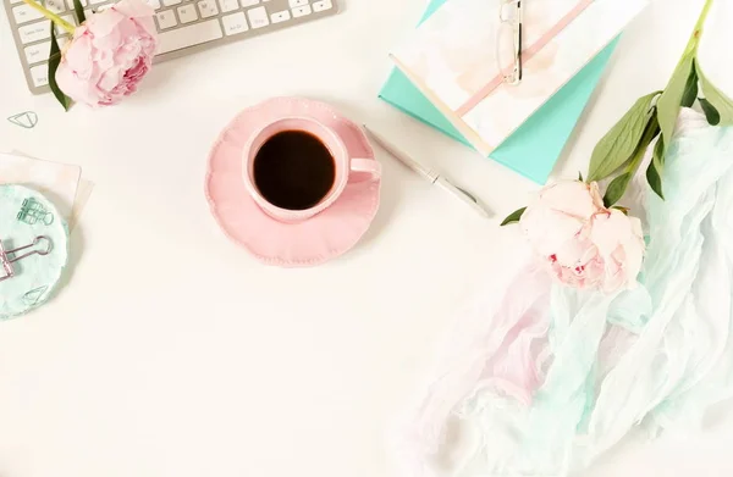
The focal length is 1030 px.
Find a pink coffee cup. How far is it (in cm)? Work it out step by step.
Location: (336, 151)
Endpoints: (242, 165), (380, 166)
Span in the image = √((380 − 242)² + (166 − 165)²) = 138 px
Actual span ≈ 12.1 cm
Depth = focal length × actual span ÷ span in the image = 1030 × 12.1 ÷ 138 = 90.3 cm
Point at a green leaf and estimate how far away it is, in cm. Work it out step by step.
Location: (674, 96)
Endpoints: (665, 143), (688, 51)
Span in the image = √((688 − 665)² + (143 − 51)²) = 95 px
Actual span ≈ 8.4 cm
Depth = focal length × actual span ÷ span in the image = 1030 × 8.4 ÷ 95 = 91.1 cm
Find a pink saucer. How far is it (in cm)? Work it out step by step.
Location: (265, 227)
Endpoints: (219, 138), (354, 244)
Span in the image = √((354 − 219)² + (244 − 138)²) = 172 px
Actual span ≈ 15.8 cm
Depth = focal length × actual span ÷ span in the image = 1030 × 15.8 ÷ 172 = 94.6 cm
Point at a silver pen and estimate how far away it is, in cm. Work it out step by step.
Location: (429, 173)
Endpoints: (364, 131), (489, 214)
Span in the image = √((489 − 364)² + (214 − 131)²) = 150 px
Actual span ≈ 13.9 cm
Depth = focal length × actual span ÷ span in the image = 1030 × 13.9 ÷ 150 = 95.4 cm
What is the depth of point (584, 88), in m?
0.96
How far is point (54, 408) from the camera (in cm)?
93.7
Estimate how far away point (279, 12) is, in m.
0.95
